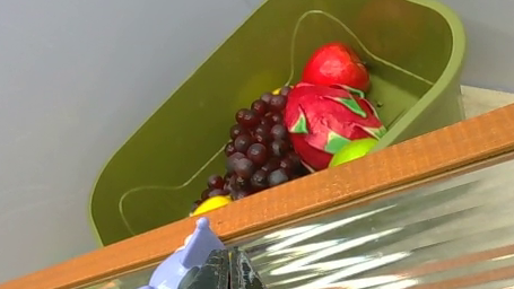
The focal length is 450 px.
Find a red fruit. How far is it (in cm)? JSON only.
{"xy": [333, 63], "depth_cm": 50.2}
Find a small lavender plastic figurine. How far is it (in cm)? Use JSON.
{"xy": [173, 277], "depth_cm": 15.9}
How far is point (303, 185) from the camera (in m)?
0.191
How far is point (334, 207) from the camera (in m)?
0.180
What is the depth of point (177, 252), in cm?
16.6
